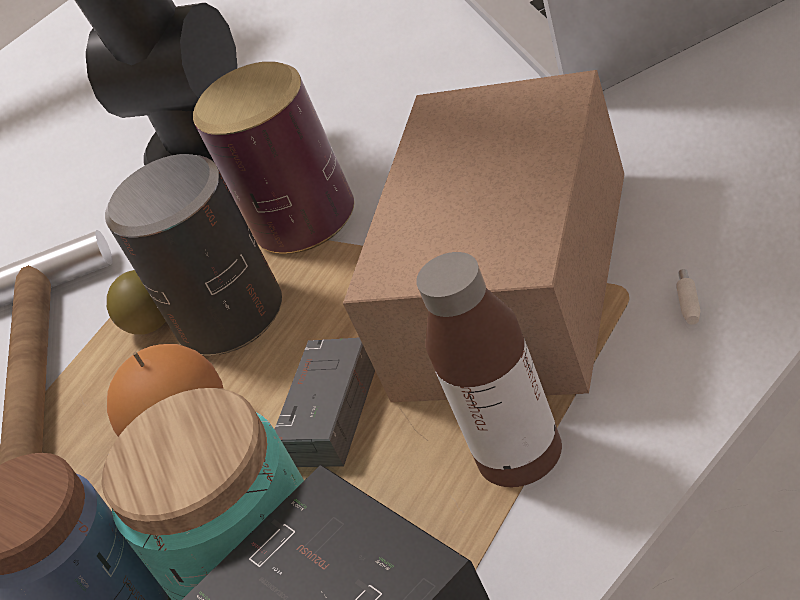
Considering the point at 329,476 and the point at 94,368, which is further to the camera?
the point at 94,368

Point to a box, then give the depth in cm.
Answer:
(502, 208), 70.3 cm

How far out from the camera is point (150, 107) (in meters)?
0.909

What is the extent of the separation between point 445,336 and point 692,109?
32.8 centimetres

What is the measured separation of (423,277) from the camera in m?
0.605

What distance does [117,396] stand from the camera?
733 mm

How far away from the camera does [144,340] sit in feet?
2.814

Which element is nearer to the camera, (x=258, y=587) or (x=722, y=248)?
(x=258, y=587)

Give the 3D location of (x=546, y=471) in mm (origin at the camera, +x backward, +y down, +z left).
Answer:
(-666, 88, -75)

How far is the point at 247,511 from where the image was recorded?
0.611 metres

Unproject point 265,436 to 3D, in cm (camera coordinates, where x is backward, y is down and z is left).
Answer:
(-63.2, 6.6, 6.5)

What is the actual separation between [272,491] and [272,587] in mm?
54

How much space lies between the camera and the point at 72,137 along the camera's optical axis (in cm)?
109.4

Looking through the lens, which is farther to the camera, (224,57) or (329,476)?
(224,57)

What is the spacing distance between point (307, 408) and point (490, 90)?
22.6cm

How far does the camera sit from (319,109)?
999 mm

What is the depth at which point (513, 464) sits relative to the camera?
65.6 centimetres

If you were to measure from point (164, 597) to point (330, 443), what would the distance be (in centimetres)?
11.8
